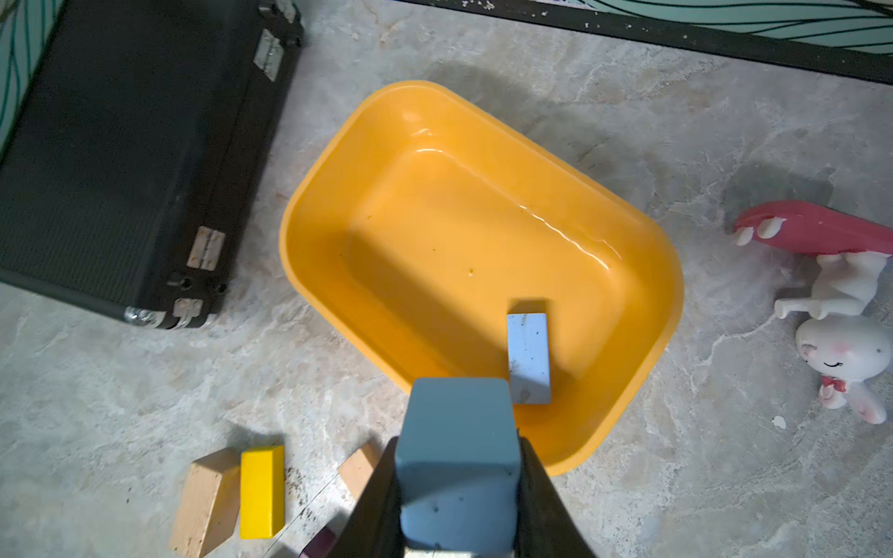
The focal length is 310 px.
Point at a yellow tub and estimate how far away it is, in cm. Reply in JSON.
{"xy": [444, 229], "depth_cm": 26.5}
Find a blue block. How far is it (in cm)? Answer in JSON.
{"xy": [457, 460], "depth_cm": 7.0}
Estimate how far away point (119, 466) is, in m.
0.283
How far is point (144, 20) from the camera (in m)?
0.266
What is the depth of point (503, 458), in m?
0.071
